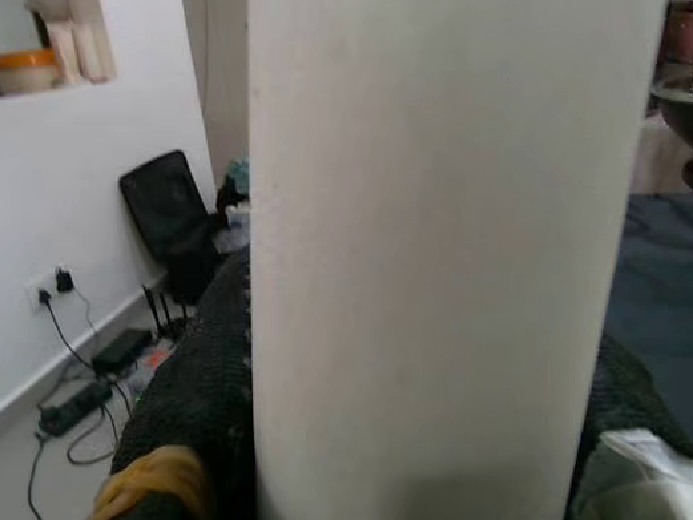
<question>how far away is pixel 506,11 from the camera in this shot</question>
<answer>roughly 5.2 cm</answer>
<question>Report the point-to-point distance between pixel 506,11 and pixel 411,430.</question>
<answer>roughly 4.3 cm</answer>
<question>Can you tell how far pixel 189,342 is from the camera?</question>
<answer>roughly 7.0 cm</answer>
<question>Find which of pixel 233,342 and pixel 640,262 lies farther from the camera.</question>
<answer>pixel 640,262</answer>
